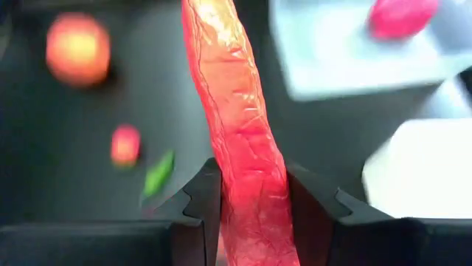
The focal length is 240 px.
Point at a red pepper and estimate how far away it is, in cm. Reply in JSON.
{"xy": [256, 215], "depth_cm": 9.0}
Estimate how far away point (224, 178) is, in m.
0.09
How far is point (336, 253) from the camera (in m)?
0.06
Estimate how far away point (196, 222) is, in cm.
6.0
